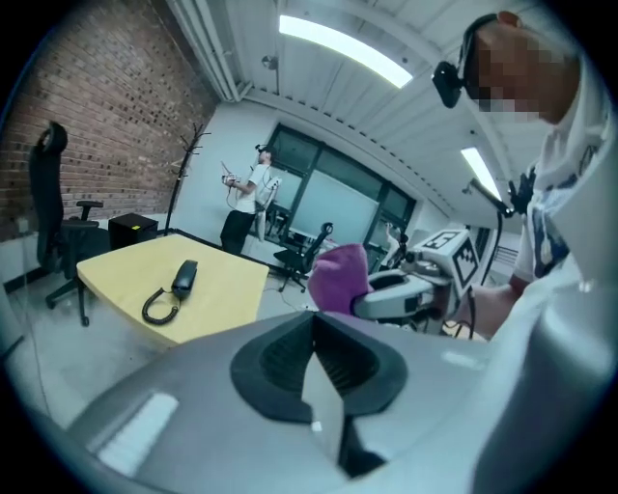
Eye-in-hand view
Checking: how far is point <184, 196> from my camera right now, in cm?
Approx. 207 centimetres.
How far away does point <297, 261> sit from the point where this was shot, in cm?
Approx. 212 centimetres.
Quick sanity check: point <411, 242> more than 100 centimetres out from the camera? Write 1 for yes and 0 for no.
1
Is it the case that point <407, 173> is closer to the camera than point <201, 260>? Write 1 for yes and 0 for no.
0
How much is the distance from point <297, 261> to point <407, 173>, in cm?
Approx. 277 centimetres.
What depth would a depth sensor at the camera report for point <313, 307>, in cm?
Approx. 203 centimetres.
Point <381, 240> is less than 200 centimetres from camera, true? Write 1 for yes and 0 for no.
0
